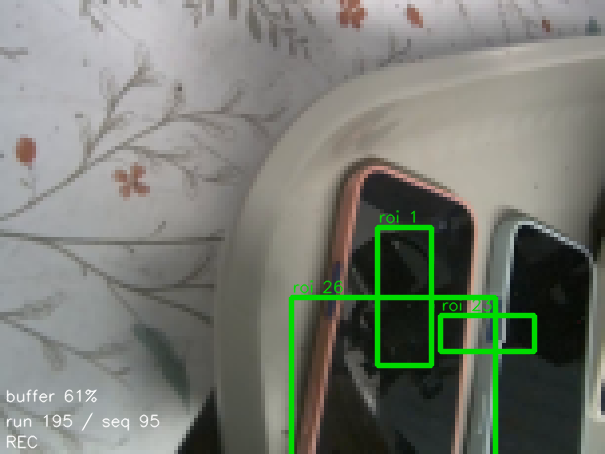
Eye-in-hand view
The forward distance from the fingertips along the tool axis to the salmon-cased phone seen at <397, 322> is 0.04 m.
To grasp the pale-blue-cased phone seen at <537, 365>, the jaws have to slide right.
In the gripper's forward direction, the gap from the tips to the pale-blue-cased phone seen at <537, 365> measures 0.05 m.
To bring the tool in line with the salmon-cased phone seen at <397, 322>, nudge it right.
